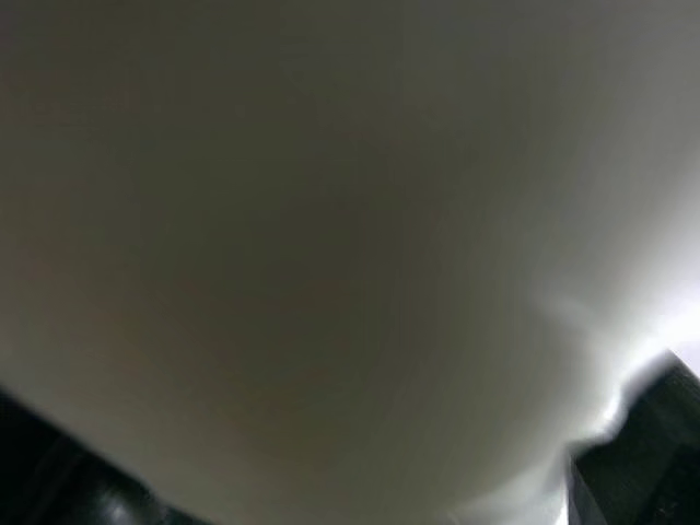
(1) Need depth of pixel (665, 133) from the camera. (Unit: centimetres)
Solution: 8
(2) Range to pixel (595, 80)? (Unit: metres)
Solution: 0.07
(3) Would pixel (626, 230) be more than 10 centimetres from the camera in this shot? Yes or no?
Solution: No.
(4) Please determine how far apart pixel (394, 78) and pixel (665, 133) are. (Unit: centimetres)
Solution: 5
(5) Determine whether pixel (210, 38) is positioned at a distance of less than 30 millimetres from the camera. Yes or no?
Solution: No.
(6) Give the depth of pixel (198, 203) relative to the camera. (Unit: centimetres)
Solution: 7
